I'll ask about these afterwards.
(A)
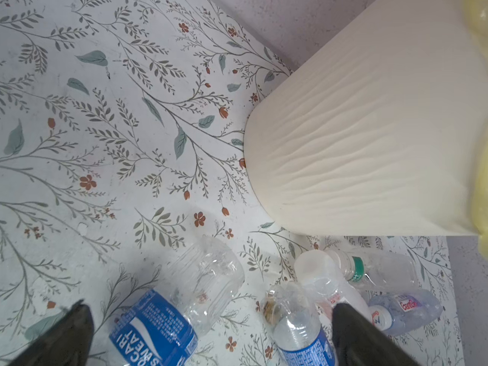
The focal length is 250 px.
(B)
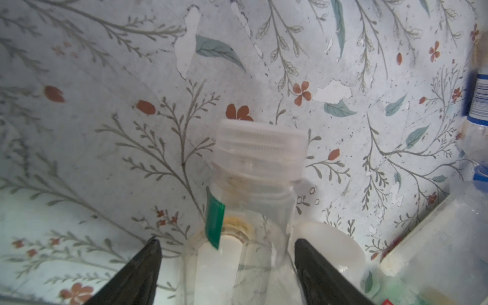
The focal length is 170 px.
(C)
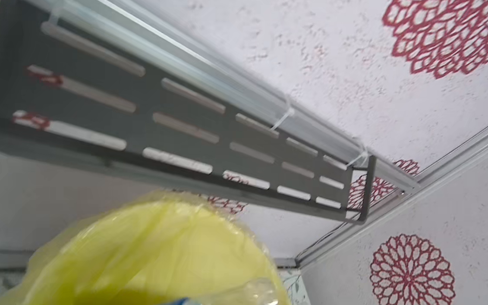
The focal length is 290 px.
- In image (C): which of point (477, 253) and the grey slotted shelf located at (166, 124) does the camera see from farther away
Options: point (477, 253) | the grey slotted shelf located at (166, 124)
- point (477, 253)
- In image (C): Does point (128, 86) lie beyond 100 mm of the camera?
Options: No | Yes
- Yes
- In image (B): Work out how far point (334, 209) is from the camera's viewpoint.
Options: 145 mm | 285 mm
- 145 mm
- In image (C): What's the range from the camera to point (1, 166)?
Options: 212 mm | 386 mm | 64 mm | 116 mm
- 386 mm
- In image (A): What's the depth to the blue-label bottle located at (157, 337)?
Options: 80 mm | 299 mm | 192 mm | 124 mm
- 192 mm
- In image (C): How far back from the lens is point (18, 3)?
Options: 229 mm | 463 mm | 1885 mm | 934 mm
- 229 mm
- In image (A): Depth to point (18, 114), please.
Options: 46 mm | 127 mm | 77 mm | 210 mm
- 210 mm
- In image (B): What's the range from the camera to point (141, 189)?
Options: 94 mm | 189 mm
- 94 mm
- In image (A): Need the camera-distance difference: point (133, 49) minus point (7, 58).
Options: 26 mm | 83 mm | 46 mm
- 83 mm
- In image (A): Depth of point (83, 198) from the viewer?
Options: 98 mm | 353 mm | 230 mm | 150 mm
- 230 mm
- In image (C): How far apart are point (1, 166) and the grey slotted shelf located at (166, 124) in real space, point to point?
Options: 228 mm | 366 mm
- 228 mm
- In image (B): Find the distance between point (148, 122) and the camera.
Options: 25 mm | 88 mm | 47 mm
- 88 mm
